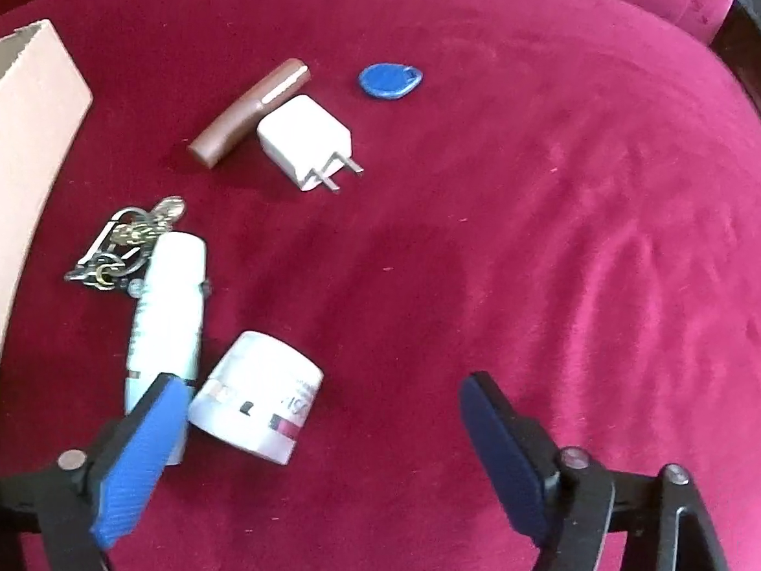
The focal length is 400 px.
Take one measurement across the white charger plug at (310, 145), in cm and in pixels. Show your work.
Real size ≈ 3.9 cm
Endpoints: (275, 109), (336, 171)
Size in pixels = √((336 - 275)² + (171 - 109)²) = 87 px
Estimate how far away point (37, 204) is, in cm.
16.6
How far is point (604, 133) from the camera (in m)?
0.187
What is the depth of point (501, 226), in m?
0.168
